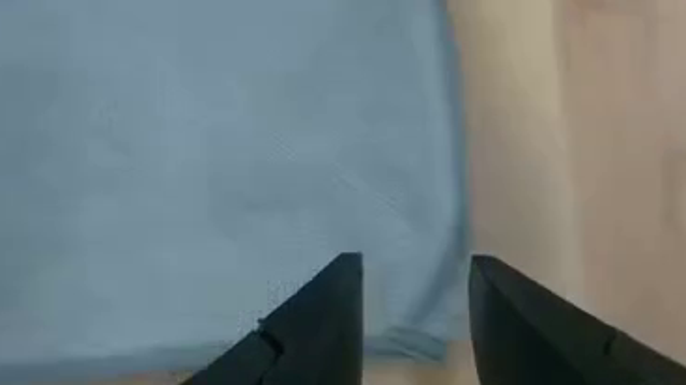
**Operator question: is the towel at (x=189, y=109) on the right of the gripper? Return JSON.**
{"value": false}

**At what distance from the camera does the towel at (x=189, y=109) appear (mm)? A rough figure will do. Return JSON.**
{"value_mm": 168}

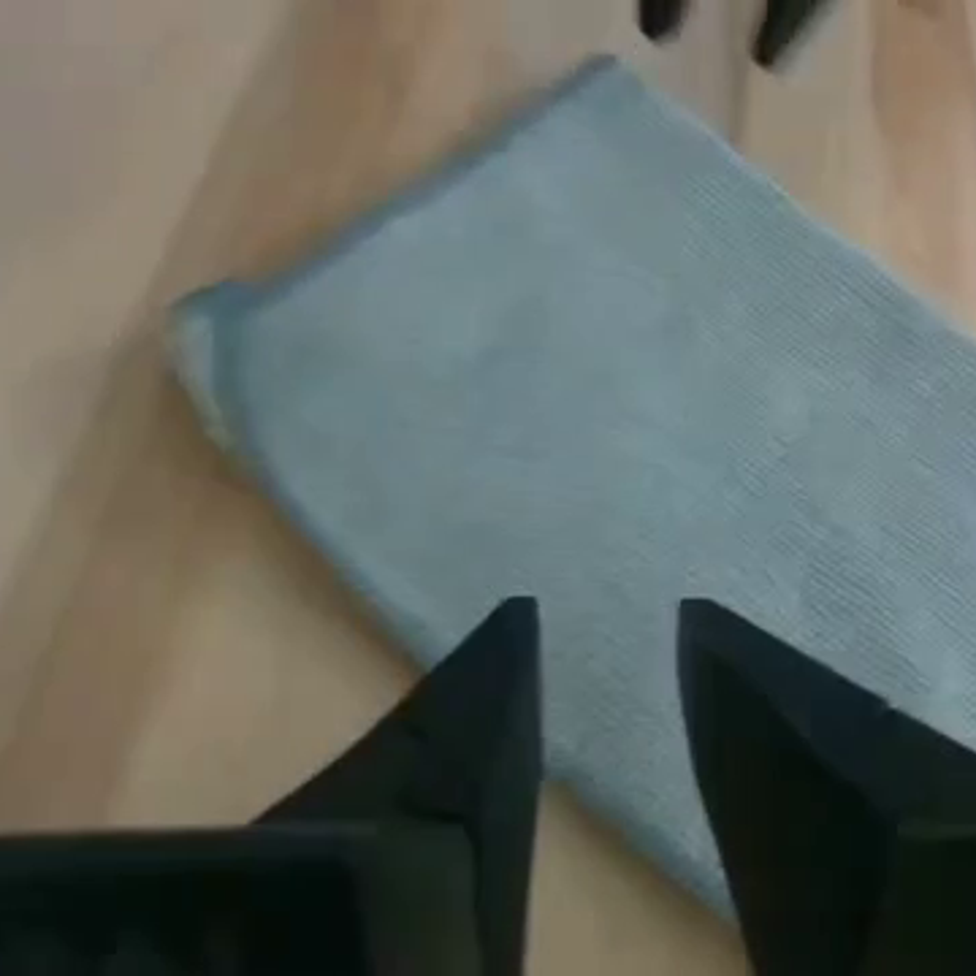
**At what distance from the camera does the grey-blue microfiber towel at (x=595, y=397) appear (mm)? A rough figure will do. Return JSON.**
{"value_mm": 189}

